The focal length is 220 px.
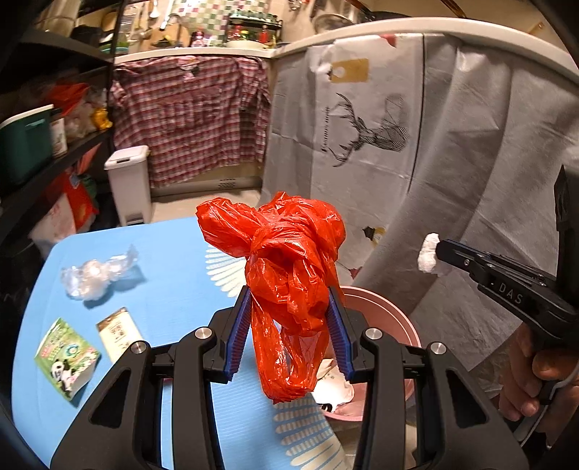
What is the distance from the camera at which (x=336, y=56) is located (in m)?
0.401

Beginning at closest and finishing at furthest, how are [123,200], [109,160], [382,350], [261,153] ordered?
1. [382,350]
2. [109,160]
3. [123,200]
4. [261,153]

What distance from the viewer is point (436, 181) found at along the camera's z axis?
0.300 meters

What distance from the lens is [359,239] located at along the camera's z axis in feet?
1.803

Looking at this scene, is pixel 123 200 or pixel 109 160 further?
pixel 123 200

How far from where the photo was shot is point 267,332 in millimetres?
110

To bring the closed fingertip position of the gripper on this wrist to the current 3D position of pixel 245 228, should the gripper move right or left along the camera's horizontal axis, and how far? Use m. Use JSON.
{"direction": "left", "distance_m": 0.028}

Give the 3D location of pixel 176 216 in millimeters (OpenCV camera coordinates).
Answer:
(-567, -94, 1015)

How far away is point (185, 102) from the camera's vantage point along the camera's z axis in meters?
0.845

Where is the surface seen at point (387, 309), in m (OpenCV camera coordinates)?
(0.187, 0.142, 0.380)

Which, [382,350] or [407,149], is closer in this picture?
[382,350]

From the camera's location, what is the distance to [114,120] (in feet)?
2.333

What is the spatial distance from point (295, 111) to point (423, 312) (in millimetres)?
754

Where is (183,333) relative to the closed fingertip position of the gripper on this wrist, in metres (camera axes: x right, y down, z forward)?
(-0.137, 0.093, 0.115)

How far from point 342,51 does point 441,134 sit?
316 millimetres

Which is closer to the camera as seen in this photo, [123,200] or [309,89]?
[309,89]

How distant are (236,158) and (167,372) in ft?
3.807

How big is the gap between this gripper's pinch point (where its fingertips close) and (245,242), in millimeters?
41

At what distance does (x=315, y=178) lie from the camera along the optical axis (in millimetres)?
632

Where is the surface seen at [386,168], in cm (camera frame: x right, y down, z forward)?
(20.4, -14.2, 42.6)

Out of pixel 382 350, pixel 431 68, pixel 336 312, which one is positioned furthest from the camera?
pixel 431 68

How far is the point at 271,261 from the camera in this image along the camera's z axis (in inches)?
4.66

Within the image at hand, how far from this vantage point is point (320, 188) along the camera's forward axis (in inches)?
24.25

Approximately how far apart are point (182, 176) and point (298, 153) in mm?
672

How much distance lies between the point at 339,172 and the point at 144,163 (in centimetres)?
83.0

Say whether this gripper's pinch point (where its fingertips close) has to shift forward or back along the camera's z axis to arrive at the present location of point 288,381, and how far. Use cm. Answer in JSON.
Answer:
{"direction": "back", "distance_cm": 2.7}
